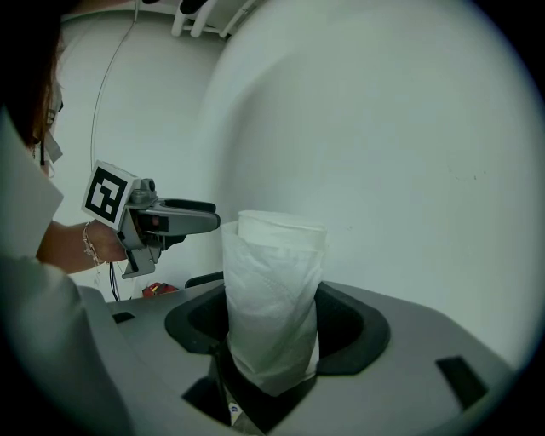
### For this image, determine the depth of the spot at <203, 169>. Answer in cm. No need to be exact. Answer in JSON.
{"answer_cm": 44}

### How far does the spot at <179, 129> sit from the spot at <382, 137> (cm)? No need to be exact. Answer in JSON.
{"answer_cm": 106}

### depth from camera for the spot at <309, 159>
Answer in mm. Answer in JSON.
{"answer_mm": 129}

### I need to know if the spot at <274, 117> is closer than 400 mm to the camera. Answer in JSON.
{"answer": true}

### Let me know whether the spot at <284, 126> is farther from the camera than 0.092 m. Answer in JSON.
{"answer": true}

